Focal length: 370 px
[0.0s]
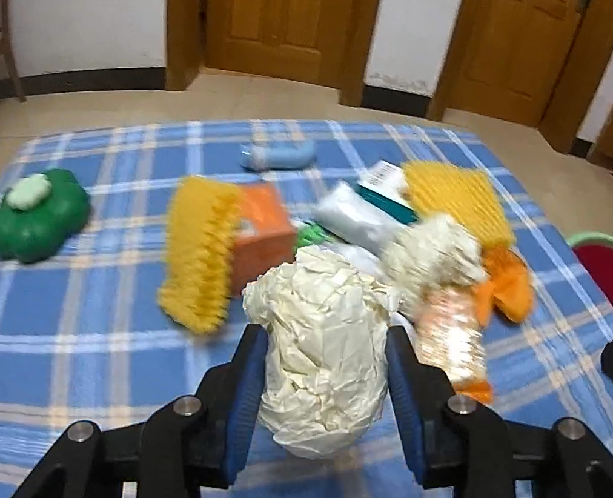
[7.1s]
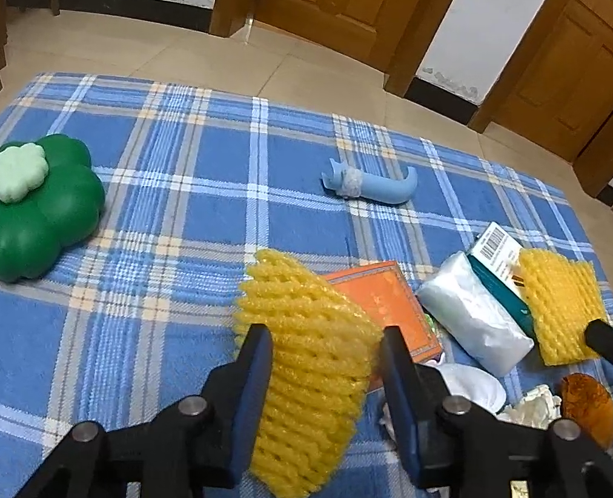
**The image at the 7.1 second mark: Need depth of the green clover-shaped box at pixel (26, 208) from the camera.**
Roughly 14.3 cm.

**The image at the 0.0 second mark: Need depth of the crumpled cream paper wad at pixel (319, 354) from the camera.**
Roughly 10.3 cm.

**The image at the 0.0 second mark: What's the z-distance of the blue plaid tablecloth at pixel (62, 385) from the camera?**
Roughly 16.9 cm.

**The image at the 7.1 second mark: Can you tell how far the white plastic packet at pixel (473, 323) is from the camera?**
Roughly 18.2 cm.

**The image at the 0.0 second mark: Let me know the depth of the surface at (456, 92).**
Roughly 184.1 cm.

